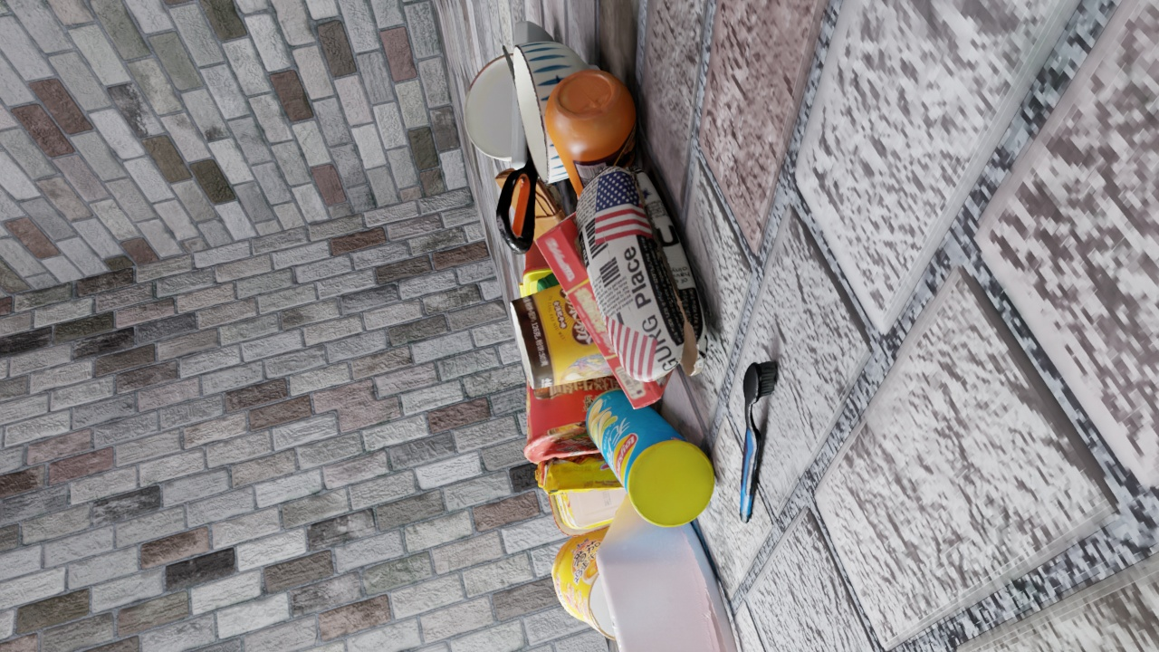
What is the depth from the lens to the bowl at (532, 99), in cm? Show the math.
Edge pixels: (548, 41), (562, 180)
True size across the line of sight: about 11.9 cm
Apparent size = sqrt((562 - 548)^2 + (180 - 41)^2) = 140 px
Focal length: about 830 px
Depth = focal length * true size / apparent size = 830 * 11.9 / 140 = 70.5 cm
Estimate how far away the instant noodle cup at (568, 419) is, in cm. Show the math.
Edge pixels: (526, 388), (619, 388)
True size across the line of sight: about 10.5 cm
Apparent size = 619 - 526 = 93 px
Depth = focal length * true size / apparent size = 830 * 10.5 / 93 = 93.7 cm
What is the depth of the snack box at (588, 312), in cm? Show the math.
Edge pixels: (553, 226), (651, 404)
True size across the line of sight: about 16.0 cm
Apparent size = sqrt((651 - 553)^2 + (404 - 226)^2) = 203 px
Depth = focal length * true size / apparent size = 830 * 16.0 / 203 = 65.4 cm
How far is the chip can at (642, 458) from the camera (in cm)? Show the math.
Edge pixels: (608, 390), (690, 522)
True size across the line of sight: about 14.2 cm
Apparent size = sqrt((690 - 608)^2 + (522 - 390)^2) = 155 px
Depth = focal length * true size / apparent size = 830 * 14.2 / 155 = 76.0 cm
